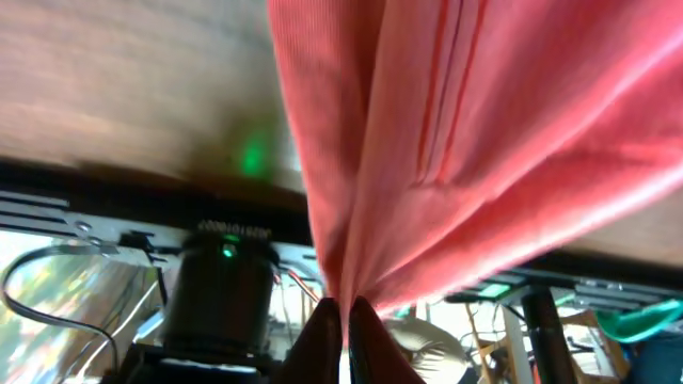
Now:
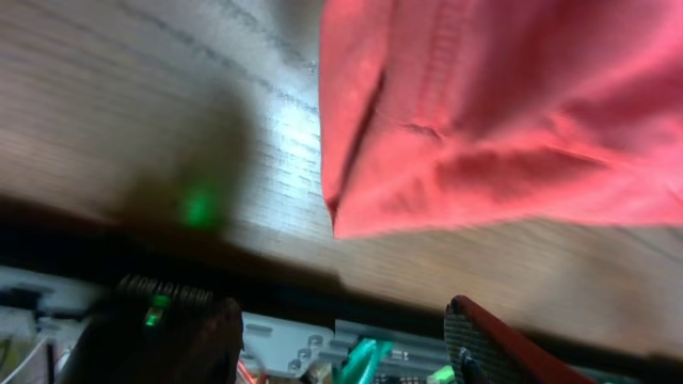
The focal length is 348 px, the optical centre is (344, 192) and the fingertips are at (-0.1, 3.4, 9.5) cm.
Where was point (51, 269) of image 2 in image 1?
[149, 219]
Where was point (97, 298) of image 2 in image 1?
[185, 238]
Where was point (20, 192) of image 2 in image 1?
[115, 161]
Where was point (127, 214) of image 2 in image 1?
[193, 172]
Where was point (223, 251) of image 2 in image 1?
[276, 194]
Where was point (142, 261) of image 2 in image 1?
[213, 208]
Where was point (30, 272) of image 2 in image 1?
[135, 222]
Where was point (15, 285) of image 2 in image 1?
[126, 232]
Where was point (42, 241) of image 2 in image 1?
[138, 197]
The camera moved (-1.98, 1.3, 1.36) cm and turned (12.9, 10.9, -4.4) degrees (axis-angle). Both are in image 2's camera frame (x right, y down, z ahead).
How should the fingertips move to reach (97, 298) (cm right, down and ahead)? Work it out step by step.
In image 1: (185, 238)
Lens distortion: small, but there's too little parallax to triangulate reliably
Depth ≈ 17.1 cm
Right of the camera ≈ -12.3 cm
Down from the camera ≈ 5.3 cm
Offset = (right, down, depth) - fingertips = (-12.3, 5.3, 17.1) - (-0.1, 3.4, 9.5) = (-12.2, 1.9, 7.6) cm
Is that point where the fingertips would close? no
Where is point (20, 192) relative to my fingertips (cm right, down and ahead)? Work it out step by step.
In image 1: (115, 161)
Lens distortion: small
Corrected for the turn = (115, 161) rotated by (-12.9, -10.9, 4.4) degrees = (6, 218)
Shift in y = 218 - 192 = 26 px
Pixels from centre = 218 - 192 = 26 px
Depth = (focal length · move down - pixels from centre · move ahead) / shift = (348 · 1.3 - 26 · 1.36) / 26 = (452.4 - 35.36) / 26 = 417.04 / 26 = 16.0 cm
Right of the camera ≈ -15.1 cm
Down from the camera ≈ 0.0 cm
Offset = (right, down, depth) - fingertips = (-15.1, 0.0, 16.0) - (-0.1, 3.4, 9.5) = (-15.0, -3.4, 6.5) cm
Is that point where the fingertips would close? no
